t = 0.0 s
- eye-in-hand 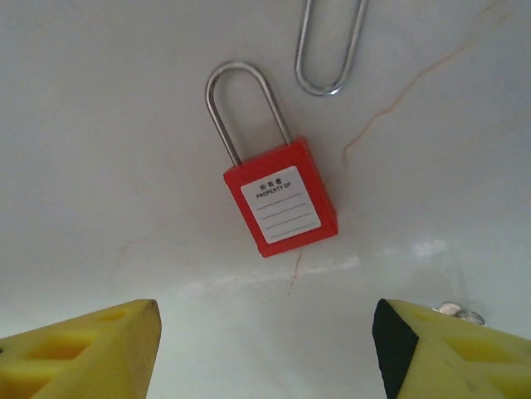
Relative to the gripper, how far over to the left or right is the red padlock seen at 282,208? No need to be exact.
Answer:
The sideways correction needed to align the end effector with the red padlock seen at 282,208 is 6 millimetres to the right.
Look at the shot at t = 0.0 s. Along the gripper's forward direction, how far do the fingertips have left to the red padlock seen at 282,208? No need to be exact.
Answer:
Projected onto the approach axis, the distance from the fingertips to the red padlock seen at 282,208 comes to 62 millimetres.
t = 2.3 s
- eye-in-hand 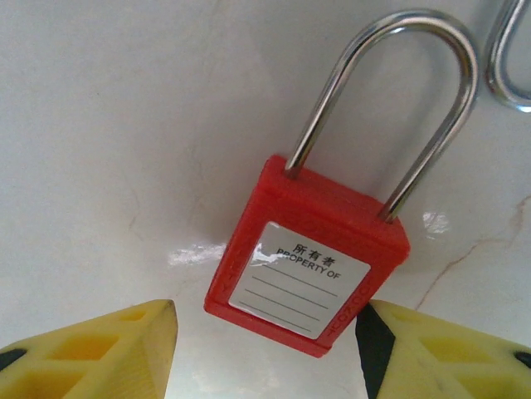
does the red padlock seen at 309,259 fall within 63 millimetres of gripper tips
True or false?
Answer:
true
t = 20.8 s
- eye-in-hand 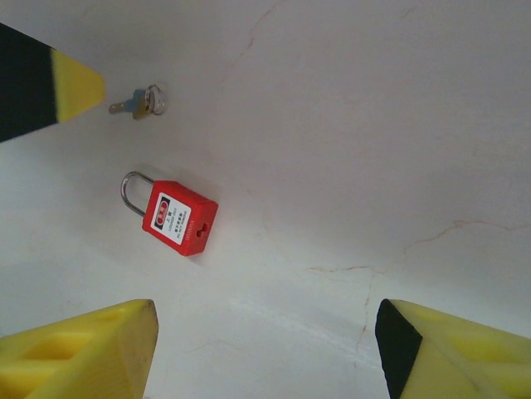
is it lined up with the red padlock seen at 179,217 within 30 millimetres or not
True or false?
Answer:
false
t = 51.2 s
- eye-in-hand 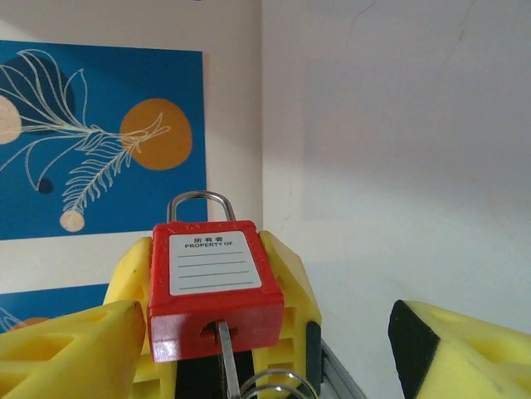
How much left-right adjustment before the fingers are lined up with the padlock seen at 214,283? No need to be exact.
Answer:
Measured left/right from the fingertips, the padlock seen at 214,283 sits 16 millimetres to the left.
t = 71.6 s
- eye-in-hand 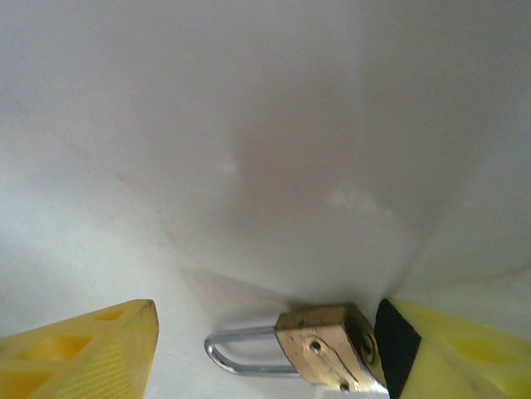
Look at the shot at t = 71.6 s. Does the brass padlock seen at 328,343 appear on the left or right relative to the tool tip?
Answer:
Relative to the end effector, the brass padlock seen at 328,343 falls on the right.
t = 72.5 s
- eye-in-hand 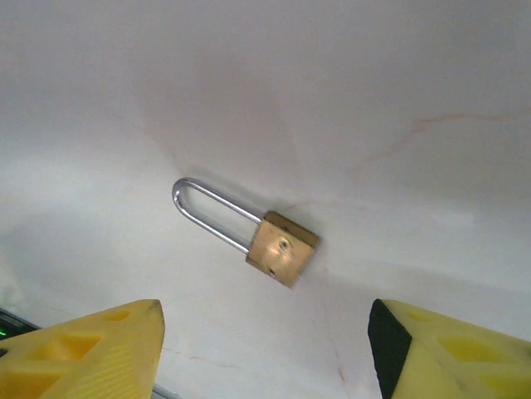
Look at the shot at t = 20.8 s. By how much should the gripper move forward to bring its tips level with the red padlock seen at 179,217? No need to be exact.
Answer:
The forward distance from the fingertips along the tool axis to the red padlock seen at 179,217 is 121 millimetres.
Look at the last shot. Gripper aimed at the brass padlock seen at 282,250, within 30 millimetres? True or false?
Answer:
true
